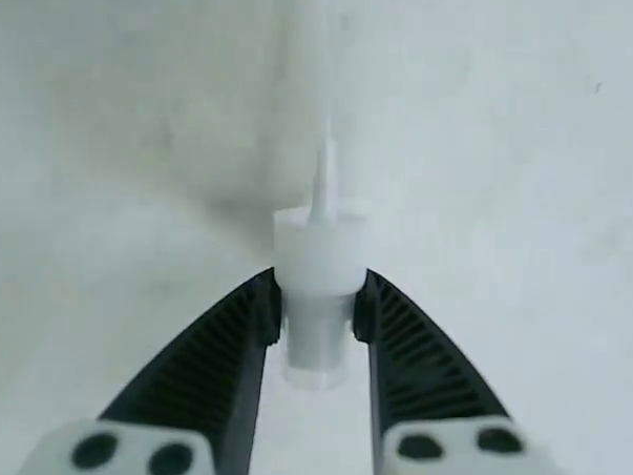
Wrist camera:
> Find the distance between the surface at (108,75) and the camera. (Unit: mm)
About 118 mm from the camera.
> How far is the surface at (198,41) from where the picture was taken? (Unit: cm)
About 11.7 cm from the camera.
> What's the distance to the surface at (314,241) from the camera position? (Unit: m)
About 0.121 m.
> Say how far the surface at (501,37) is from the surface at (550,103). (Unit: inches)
Somewhere around 1.0 in.
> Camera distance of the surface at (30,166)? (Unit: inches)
Maybe 5.0 in.
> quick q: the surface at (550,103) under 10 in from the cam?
yes
